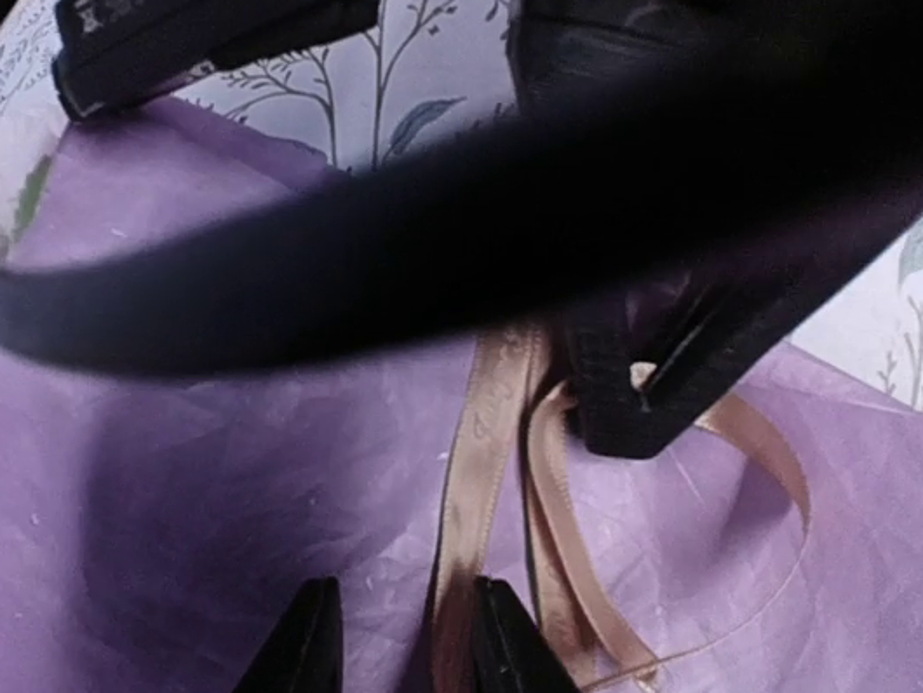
Prompt: To come in line with the stationary gripper, must the beige ribbon @ (511,408) move to the left?
Response: yep

Prompt: Which way must the beige ribbon @ (511,408) move to reach the lilac paper @ (121,537), left or right?
Response: left

Prompt: Relative to the photo, should the lilac paper @ (121,537) be pushed down or up so it arrives at the beige ribbon @ (511,408)?
Response: up

